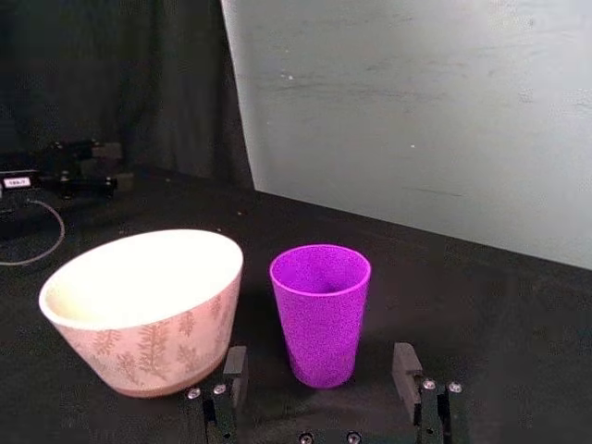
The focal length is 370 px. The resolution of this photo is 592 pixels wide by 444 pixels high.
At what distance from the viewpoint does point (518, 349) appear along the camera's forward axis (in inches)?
10.98

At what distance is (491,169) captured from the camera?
66.5 cm

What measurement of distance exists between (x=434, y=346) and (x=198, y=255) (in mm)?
207

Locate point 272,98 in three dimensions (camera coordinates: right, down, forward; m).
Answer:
(-0.059, -0.320, 0.939)

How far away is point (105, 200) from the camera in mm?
642

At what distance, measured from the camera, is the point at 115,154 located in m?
0.465

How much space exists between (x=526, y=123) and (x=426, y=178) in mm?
201

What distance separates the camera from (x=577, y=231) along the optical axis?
0.614 m

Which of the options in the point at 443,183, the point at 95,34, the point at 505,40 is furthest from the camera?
the point at 95,34

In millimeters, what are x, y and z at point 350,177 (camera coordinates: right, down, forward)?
(131, -109, 871)

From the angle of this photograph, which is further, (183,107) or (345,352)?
(183,107)

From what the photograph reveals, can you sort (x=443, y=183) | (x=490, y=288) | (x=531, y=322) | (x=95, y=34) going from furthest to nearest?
(x=95, y=34) > (x=443, y=183) > (x=490, y=288) > (x=531, y=322)

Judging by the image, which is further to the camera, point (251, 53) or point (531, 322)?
point (251, 53)

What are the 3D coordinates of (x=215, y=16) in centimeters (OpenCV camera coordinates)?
(-18.9, -49.2, 86.1)

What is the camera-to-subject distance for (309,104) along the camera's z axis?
2.860 feet

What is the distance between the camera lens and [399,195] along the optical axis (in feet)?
2.640

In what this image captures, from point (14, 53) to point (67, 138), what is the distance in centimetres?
17.7

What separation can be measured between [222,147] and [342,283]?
767mm

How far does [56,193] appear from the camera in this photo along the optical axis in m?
0.388

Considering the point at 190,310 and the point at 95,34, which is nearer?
the point at 190,310

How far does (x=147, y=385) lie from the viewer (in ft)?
0.748

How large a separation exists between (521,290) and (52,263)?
0.519 m

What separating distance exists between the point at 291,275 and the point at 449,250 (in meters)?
0.234
